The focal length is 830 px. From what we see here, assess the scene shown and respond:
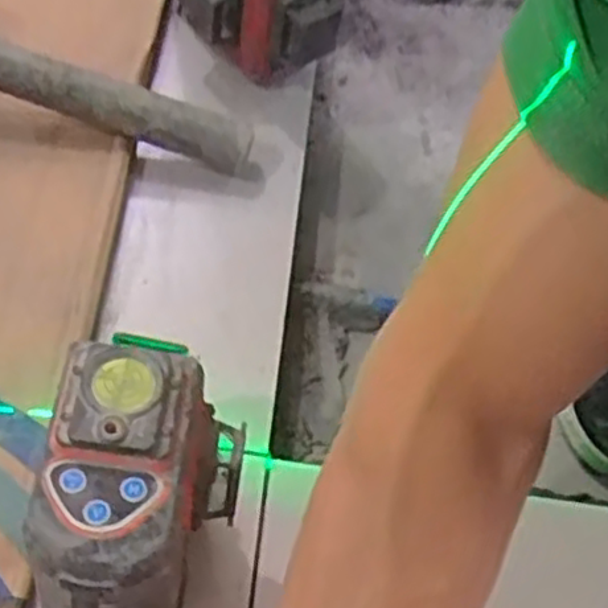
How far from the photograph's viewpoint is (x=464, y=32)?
2.422 ft

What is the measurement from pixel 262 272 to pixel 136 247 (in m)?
0.081

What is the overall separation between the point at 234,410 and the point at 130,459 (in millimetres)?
155

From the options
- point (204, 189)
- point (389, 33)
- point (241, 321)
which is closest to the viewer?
point (241, 321)

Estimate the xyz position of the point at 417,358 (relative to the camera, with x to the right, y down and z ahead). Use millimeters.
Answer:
(38, 20, 298)

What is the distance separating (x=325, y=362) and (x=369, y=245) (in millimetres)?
105

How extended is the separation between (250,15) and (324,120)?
114mm

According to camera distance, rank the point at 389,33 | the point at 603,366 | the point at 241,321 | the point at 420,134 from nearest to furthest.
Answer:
the point at 603,366
the point at 241,321
the point at 420,134
the point at 389,33

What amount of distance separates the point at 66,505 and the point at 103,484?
17 millimetres

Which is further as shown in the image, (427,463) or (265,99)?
(265,99)

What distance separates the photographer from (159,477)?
32.0cm

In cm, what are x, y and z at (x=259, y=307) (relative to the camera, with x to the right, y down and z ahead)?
(-2.9, 0.4, 51.8)

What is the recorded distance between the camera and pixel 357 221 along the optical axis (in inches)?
24.24

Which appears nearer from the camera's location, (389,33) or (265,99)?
(265,99)

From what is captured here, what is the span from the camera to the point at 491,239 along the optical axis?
0.285 meters

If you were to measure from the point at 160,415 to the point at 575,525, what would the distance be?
0.253m

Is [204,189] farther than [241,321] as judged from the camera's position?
Yes

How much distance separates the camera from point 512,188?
0.281 m

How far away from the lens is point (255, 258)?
1.781 ft

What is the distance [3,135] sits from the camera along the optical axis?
55.6cm

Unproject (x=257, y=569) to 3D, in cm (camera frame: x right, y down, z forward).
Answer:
(-2.4, 13.8, 41.9)

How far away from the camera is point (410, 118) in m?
0.679

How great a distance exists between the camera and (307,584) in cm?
30.9
